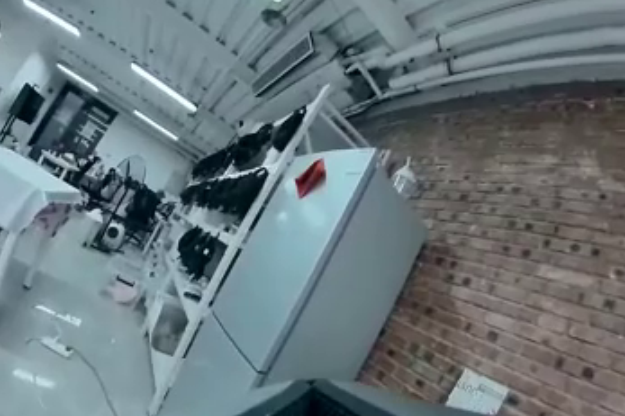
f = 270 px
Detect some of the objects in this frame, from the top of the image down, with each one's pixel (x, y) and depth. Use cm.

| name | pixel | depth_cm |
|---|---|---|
| red object | [312, 177] | 104.6 |
| white refrigerator | [317, 280] | 88.4 |
| white paper sign | [474, 391] | 78.5 |

